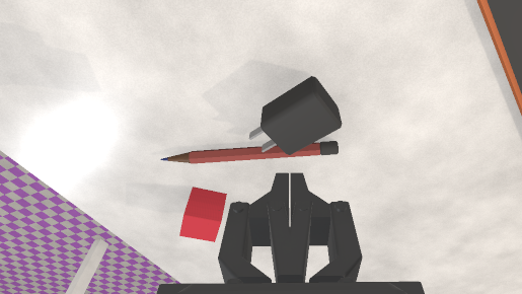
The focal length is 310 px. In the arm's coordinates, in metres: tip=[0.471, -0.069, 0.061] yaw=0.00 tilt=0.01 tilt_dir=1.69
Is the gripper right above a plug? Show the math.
Plug: at (298, 118)
Where the gripper would land: (289, 133)
Gap right in the image ≈ 0.006 m
Gap up in the image ≈ 0.011 m
Image right, in the arm's axes = (cos(yaw), sin(yaw)) = (cos(0.00), sin(0.00)) = (1.000, 0.000)
Image up, in the arm's axes = (-sin(yaw), cos(yaw)) = (0.000, 1.000)
Move = gap right × image right + gap up × image up = 0.006 × (1.000, 0.000) + 0.011 × (0.000, 1.000) = (0.006, 0.011) m
Goal = tip + move = (0.471, -0.069) + (0.006, 0.011) = (0.477, -0.058) m
Length of the move = √(0.006² + 0.011²) = 0.013 m
Lined up (within 0.02 m)? 0.013 < 0.02, so yes
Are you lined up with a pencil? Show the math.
Pencil: at (252, 153)
Where the gripper would land: (289, 133)
Gap right in the image ≈ -0.024 m
Gap up in the image ≈ -0.029 m
Image right, in the arm's axes = (cos(yaw), sin(yaw)) = (cos(0.00), sin(0.00)) = (1.000, 0.000)
Image up, in the arm's axes = (-sin(yaw), cos(yaw)) = (0.000, 1.000)
Move = gap right × image right + gap up × image up = -0.024 × (1.000, 0.000) + (-0.029) × (0.000, 1.000) = (-0.024, -0.029) m
Goal = tip + move = (0.471, -0.069) + (-0.024, -0.029) = (0.447, -0.098) m
Length of the move = √((-0.024)² + (-0.029)²) = 0.038 m
Lined up (within 0.02 m)? 0.038 ≥ 0.02, so no
